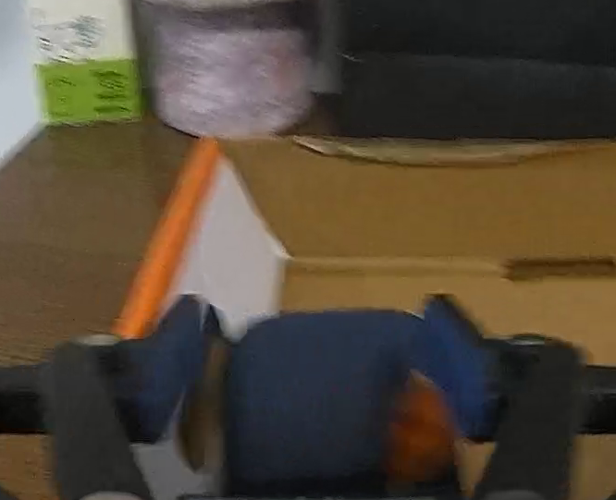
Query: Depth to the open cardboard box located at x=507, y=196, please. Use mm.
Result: ~300 millimeters
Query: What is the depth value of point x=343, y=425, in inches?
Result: ~7.8 inches
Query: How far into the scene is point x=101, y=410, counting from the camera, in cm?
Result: ~8.4 centimeters
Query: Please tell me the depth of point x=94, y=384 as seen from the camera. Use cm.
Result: ~9.1 centimeters
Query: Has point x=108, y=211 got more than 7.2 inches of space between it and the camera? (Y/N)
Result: Y
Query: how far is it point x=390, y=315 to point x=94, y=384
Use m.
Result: ~0.151 meters
